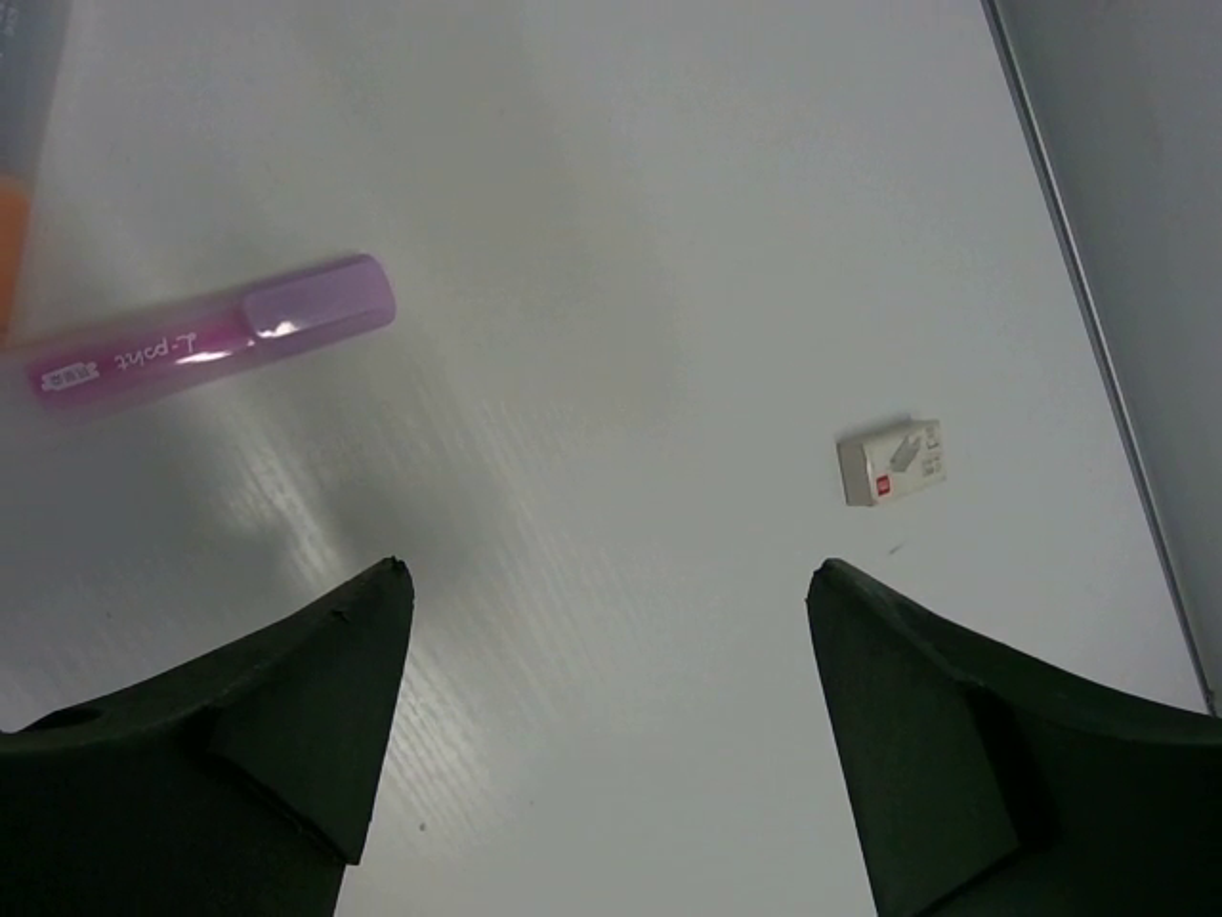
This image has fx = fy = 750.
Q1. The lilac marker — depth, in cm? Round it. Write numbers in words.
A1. twenty-one centimetres

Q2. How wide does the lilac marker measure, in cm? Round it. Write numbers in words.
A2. two centimetres

